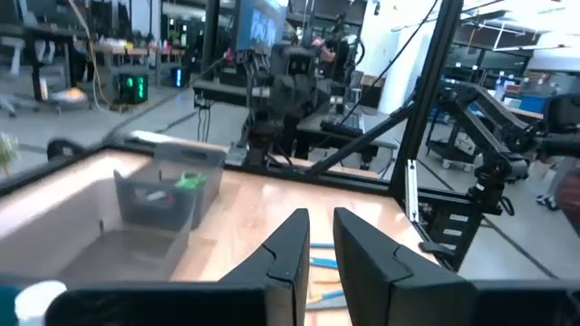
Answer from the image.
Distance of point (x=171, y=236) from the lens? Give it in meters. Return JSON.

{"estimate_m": 0.441}

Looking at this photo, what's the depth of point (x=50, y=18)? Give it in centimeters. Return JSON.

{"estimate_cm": 353.7}

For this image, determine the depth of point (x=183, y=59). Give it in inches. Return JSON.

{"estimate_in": 191.4}

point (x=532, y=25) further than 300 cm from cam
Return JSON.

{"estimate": true}

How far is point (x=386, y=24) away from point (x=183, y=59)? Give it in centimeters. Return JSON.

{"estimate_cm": 329.1}

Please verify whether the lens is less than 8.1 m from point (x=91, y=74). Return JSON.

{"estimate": true}

